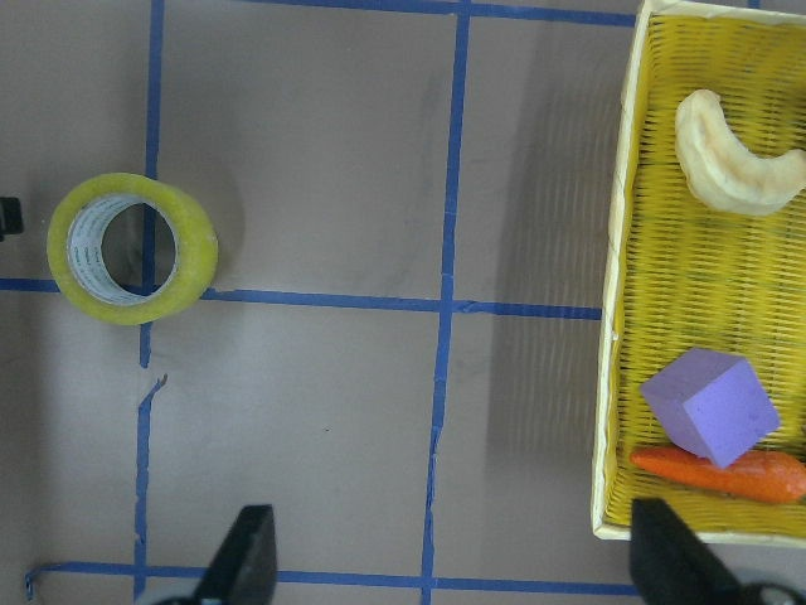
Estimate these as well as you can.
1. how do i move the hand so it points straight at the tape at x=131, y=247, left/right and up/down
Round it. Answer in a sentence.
Correction is 9 inches to the left and 3 inches up.
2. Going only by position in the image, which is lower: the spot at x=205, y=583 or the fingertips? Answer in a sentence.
The spot at x=205, y=583 is lower in the image.
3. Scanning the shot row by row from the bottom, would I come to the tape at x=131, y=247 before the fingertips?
No.
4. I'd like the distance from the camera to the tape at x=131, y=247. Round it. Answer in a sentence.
I'd say 19 inches.
